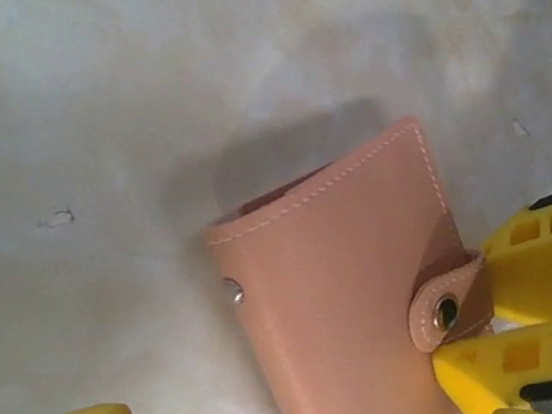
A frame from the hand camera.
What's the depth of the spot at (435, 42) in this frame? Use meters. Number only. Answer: 0.207
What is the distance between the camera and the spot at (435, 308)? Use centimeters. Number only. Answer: 15.8
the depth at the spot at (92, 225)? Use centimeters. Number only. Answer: 13.4
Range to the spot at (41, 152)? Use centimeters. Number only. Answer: 12.9
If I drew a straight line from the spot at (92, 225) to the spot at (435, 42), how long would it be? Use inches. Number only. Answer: 5.4
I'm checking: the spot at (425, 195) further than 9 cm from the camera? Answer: yes
